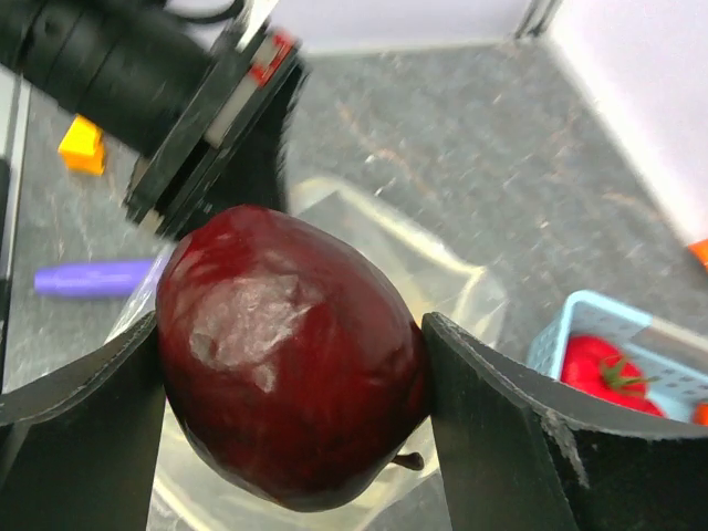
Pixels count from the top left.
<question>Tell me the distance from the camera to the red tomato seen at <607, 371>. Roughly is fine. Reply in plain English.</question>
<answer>The camera is 0.40 metres from the red tomato seen at <607, 371>.</answer>
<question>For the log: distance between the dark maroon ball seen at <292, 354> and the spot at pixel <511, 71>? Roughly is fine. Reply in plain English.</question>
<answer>Around 0.68 metres.</answer>
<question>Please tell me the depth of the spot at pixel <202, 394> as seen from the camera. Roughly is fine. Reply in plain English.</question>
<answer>It's 0.11 metres away.</answer>
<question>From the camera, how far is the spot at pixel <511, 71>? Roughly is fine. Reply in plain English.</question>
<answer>About 0.68 metres.</answer>
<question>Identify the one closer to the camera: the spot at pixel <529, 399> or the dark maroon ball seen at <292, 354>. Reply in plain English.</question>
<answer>The spot at pixel <529, 399> is closest.</answer>
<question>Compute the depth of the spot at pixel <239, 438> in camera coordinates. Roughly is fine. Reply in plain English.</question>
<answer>It's about 0.11 metres away.</answer>
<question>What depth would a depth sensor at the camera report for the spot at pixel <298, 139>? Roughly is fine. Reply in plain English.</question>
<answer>Somewhere near 0.56 metres.</answer>
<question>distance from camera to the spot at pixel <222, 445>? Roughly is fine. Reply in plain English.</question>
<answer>0.11 metres or so.</answer>
